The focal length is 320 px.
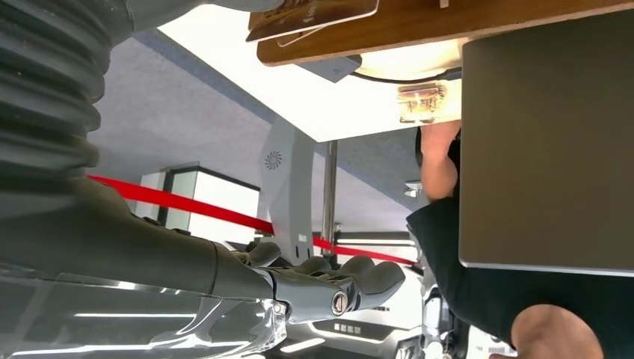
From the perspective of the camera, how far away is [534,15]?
0.14 metres

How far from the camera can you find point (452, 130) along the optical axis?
64.1 cm

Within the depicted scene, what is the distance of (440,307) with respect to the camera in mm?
1697

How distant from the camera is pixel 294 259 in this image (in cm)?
133.2
